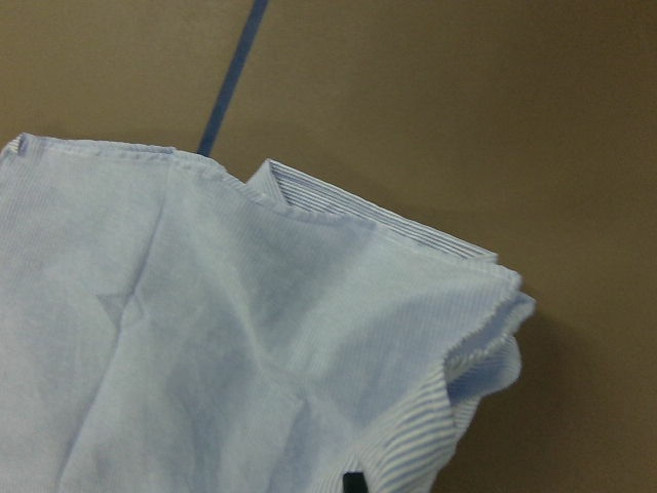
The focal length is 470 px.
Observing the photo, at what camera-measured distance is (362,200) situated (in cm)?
30.8

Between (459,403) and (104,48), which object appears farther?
(104,48)

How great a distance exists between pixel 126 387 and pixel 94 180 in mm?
154

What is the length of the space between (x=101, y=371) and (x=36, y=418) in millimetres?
70

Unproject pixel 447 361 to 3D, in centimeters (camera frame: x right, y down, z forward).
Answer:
(5.9, 5.8, 23.9)

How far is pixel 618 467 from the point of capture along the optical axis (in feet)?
0.908

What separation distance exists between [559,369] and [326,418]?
145mm

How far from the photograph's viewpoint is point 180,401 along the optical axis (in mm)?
342

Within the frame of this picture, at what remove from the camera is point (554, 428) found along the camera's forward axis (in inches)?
11.21

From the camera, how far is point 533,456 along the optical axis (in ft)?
0.942

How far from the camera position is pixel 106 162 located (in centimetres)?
34.3

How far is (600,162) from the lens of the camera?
278 millimetres

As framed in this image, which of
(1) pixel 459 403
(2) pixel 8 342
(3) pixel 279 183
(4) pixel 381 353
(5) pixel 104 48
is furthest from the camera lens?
(2) pixel 8 342

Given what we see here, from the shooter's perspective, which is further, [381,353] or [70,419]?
[70,419]

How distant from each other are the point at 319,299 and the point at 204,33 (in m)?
0.201

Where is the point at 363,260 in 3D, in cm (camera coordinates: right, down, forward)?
(2.2, 1.0, 30.3)

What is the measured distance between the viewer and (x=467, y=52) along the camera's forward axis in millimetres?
293

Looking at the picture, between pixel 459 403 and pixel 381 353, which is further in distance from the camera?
pixel 381 353

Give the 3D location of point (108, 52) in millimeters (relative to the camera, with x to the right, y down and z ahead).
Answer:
(-162, -141, 347)

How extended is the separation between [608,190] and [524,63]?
91mm

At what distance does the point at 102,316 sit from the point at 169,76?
0.598 feet

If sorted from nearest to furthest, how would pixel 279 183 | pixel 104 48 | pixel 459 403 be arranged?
pixel 459 403 → pixel 279 183 → pixel 104 48

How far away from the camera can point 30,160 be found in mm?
362
